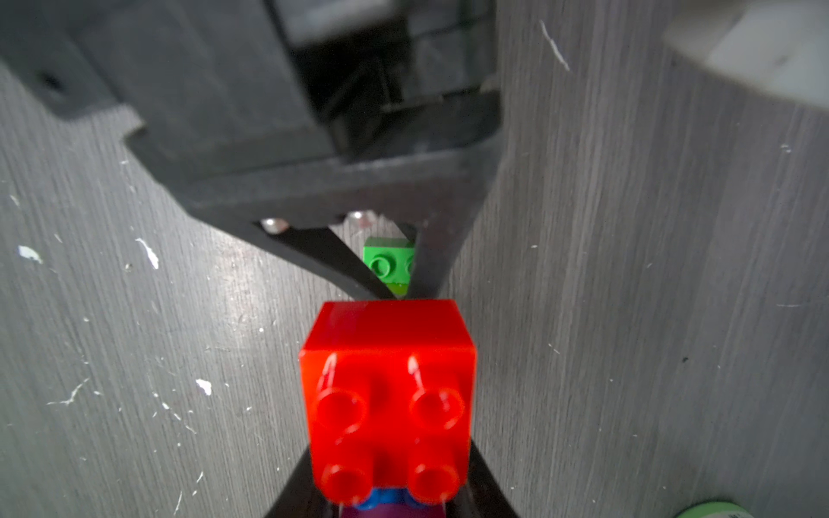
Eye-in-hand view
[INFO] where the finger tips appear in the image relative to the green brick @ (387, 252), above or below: Below.
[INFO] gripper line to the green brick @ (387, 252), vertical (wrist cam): 0.031 m up.
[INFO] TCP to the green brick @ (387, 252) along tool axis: 0.059 m.
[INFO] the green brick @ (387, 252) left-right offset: 0.008 m left.
